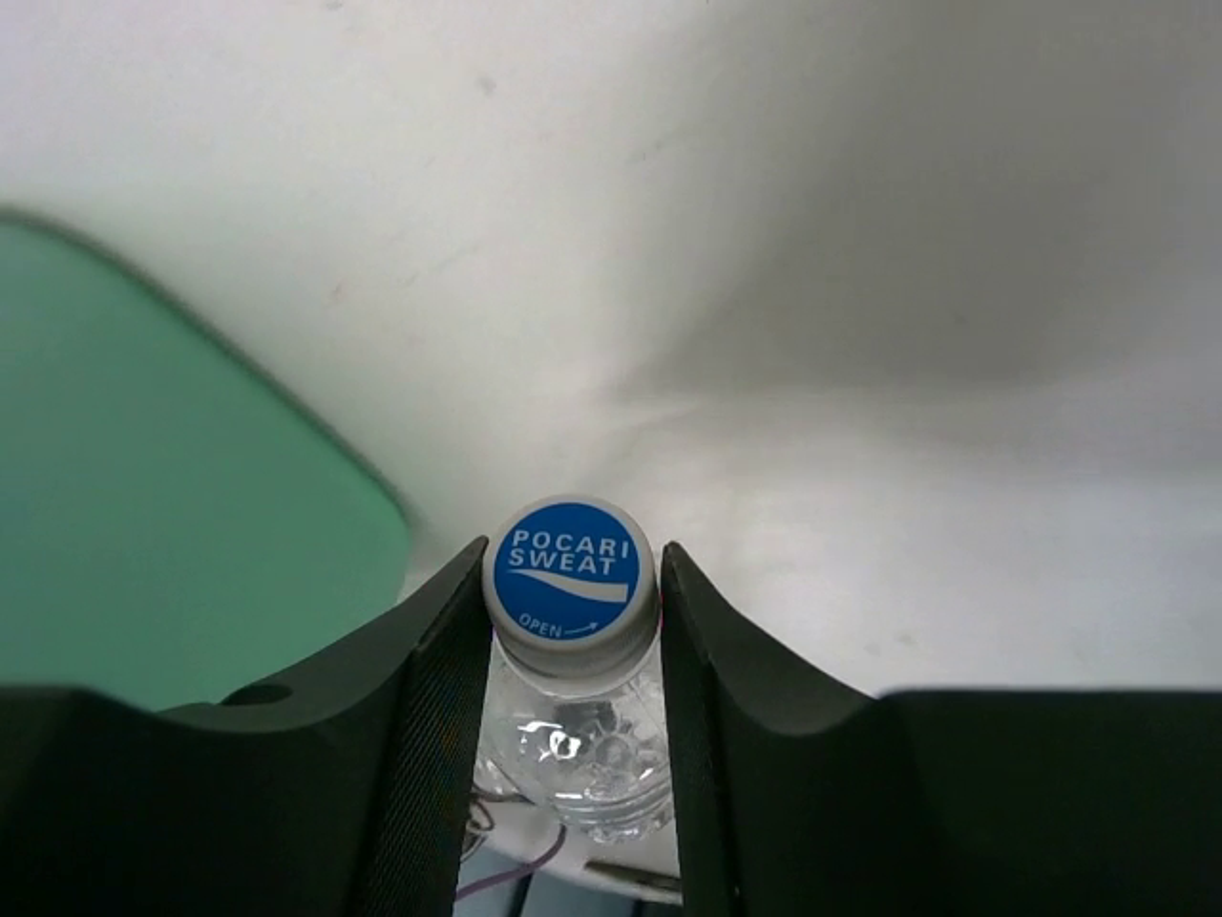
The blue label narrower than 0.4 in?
No.
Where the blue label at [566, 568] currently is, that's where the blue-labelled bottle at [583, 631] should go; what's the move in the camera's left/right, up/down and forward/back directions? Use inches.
left by 0.1, then up by 0.4, then forward by 0.2
